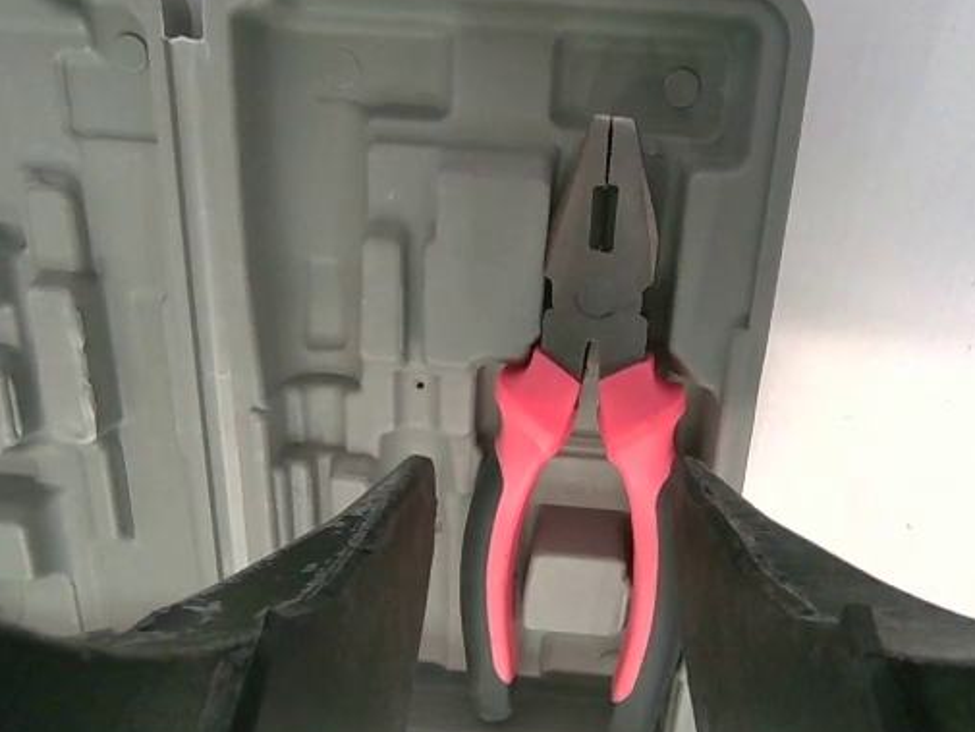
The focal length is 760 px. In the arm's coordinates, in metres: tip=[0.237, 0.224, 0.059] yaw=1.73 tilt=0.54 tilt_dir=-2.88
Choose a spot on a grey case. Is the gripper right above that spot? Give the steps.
Grey case: pixel (238, 257)
Where the gripper would land: (557, 417)
Offset right in the picture ≈ -0.071 m
Offset up in the picture ≈ 0.035 m
Picture right, in the arm's axes = (cos(yaw), sin(yaw)) = (cos(1.73), sin(1.73)) = (-0.159, 0.987)
Picture up, in the arm's axes = (-sin(yaw), cos(yaw)) = (-0.987, -0.159)
Move = offset right * picture right + offset up * picture up = -0.071 * (-0.159, 0.987) + 0.035 * (-0.987, -0.159) = (-0.023, -0.076) m
Goal = tip + move = (0.237, 0.224) + (-0.023, -0.076) = (0.214, 0.148) m
Length of the move = sqrt((-0.023)^2 + (-0.076)^2) = 0.079 m
Lined up (within 0.02 m)? 0.079 >= 0.02, so no
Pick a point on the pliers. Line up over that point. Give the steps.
Pliers: pixel (603, 230)
Where the gripper would land: (557, 417)
Offset right in the picture ≈ 0.010 m
Offset up in the picture ≈ 0.042 m
Picture right, in the arm's axes = (cos(yaw), sin(yaw)) = (cos(1.73), sin(1.73)) = (-0.159, 0.987)
Picture up, in the arm's axes = (-sin(yaw), cos(yaw)) = (-0.987, -0.159)
Move = offset right * picture right + offset up * picture up = 0.010 * (-0.159, 0.987) + 0.042 * (-0.987, -0.159) = (-0.043, 0.003) m
Goal = tip + move = (0.237, 0.224) + (-0.043, 0.003) = (0.194, 0.227) m
Length of the move = sqrt((-0.043)^2 + 0.003^2) = 0.043 m
Lined up before the move (within 0.02 m)? 0.043 >= 0.02, so no
